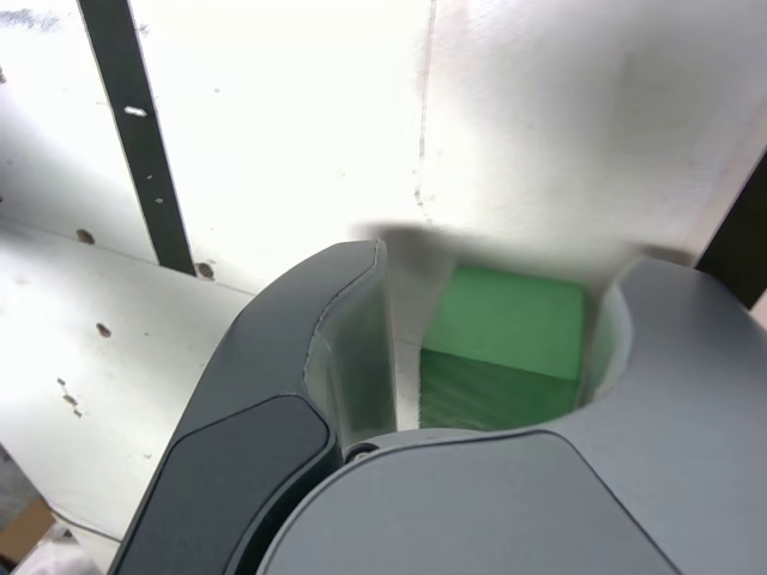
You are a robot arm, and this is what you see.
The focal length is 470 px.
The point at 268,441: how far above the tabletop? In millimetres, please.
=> 92 mm
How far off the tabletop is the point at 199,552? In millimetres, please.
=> 108 mm
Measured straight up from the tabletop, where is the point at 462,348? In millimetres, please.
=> 37 mm
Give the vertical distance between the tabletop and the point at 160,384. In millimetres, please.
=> 0 mm
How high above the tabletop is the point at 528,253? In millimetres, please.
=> 0 mm
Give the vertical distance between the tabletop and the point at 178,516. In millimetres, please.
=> 105 mm
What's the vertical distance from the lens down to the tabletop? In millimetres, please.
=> 124 mm
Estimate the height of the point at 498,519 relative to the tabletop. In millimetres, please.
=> 96 mm
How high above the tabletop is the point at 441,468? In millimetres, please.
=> 91 mm
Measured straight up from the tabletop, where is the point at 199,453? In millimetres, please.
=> 96 mm
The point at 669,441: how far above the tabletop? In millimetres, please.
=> 79 mm
